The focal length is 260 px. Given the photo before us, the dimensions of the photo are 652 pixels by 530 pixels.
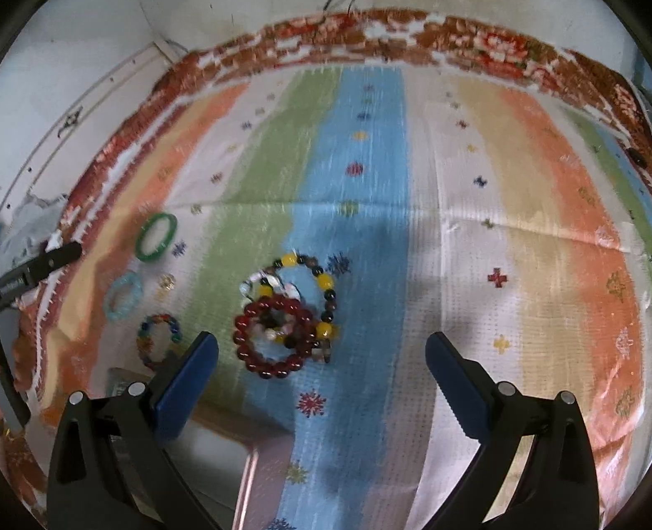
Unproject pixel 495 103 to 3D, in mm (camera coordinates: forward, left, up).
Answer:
(313, -306, 289)

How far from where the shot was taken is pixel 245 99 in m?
0.435

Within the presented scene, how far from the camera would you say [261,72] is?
507 millimetres

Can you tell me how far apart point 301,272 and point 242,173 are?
6.92 inches

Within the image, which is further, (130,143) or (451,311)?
(130,143)

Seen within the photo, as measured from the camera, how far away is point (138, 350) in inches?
8.42

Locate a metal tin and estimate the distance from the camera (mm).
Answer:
(224, 457), 99 mm

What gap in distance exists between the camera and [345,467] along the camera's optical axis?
14.0 cm

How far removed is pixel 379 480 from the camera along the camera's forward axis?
0.129 metres

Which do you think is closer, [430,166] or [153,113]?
[430,166]

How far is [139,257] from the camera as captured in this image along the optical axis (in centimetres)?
27.8

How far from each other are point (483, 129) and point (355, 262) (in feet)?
0.937

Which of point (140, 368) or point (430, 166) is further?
point (430, 166)

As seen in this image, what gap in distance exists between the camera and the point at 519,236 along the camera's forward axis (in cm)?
20.1

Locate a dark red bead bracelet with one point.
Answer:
(276, 337)

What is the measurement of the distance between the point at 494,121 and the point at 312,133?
0.286 meters

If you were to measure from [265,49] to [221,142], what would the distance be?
55.0 cm

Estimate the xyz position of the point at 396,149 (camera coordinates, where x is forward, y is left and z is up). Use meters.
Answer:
(0.278, -0.086, 0.140)

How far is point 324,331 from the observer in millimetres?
196
